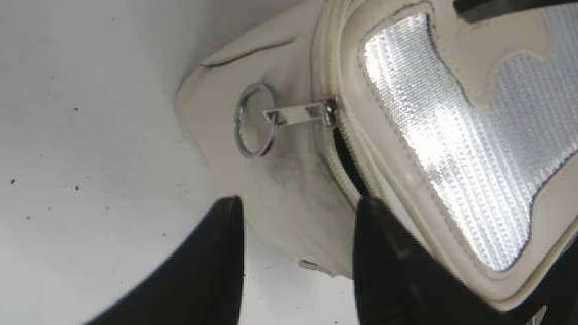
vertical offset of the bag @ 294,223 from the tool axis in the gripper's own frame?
5.6 cm down
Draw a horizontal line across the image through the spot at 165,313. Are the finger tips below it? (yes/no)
no
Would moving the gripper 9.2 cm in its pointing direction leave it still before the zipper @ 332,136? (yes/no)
no
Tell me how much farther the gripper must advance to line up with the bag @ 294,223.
~8.4 cm
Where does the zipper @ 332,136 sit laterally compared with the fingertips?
1.2 cm right
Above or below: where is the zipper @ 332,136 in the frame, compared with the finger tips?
above
